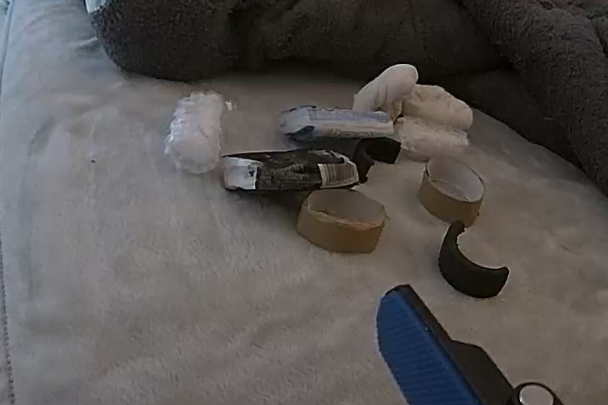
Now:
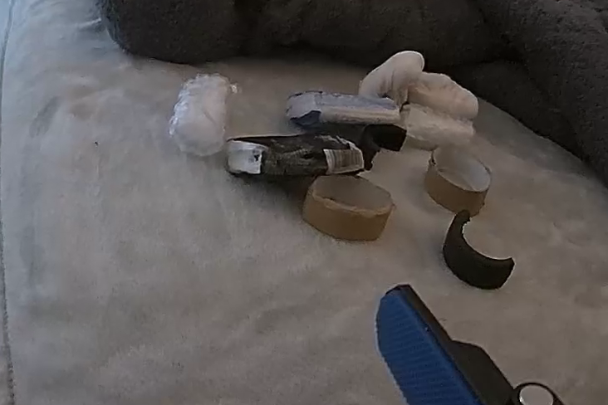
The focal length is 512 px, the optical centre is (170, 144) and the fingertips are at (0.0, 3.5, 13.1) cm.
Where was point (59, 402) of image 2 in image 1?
out of view
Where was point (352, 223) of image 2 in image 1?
[346, 236]
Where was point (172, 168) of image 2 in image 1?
[168, 184]
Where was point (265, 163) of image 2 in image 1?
[260, 178]
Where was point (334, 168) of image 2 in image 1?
[328, 182]
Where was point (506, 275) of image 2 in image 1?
[501, 283]
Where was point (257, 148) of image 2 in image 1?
[251, 164]
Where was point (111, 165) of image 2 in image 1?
[108, 181]
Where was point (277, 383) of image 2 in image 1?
[273, 393]
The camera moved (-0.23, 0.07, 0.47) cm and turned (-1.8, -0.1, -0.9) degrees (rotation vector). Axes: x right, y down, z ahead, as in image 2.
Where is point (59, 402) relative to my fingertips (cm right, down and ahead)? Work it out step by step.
Same point in image 1: out of view, so can't triangulate
Depth by eye ~ 18.6 cm
Right of the camera ~ -4.5 cm
Down from the camera ~ 10.5 cm
From the fingertips = (right, down, depth) - fingertips = (-4.5, 10.5, 18.6) - (0.0, 3.5, 13.1) = (-4.5, 7.0, 5.5) cm
Between the fingers? no
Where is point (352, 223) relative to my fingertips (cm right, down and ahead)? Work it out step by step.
Same point in image 1: (346, 236)
Lens distortion: small
With the camera's turn undone = (346, 236) rotated by (1.8, 0.1, 0.9) degrees = (345, 222)
Shift in x = 345 - 352 = -7 px, too small to triangulate
Depth by eye ~ 25.9 cm
Right of the camera ~ 9.7 cm
Down from the camera ~ 4.3 cm
From the fingertips = (right, down, depth) - fingertips = (9.7, 4.3, 25.9) - (0.0, 3.5, 13.1) = (9.7, 0.8, 12.8) cm
Between the fingers? no
